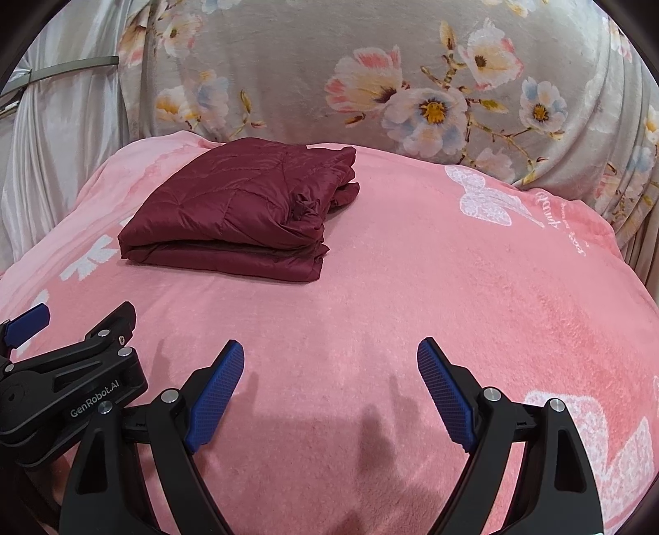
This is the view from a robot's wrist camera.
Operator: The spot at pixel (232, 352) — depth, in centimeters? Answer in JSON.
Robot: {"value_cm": 10.2}
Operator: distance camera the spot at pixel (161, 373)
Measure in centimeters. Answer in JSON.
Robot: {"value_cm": 13.9}
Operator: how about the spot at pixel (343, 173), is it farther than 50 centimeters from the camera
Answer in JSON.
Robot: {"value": false}
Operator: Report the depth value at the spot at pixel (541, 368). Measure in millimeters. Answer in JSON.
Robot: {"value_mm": 146}
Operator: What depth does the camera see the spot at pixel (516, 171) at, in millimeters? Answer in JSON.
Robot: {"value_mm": 510}
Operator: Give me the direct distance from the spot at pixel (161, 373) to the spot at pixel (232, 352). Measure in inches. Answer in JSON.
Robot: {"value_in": 3.6}
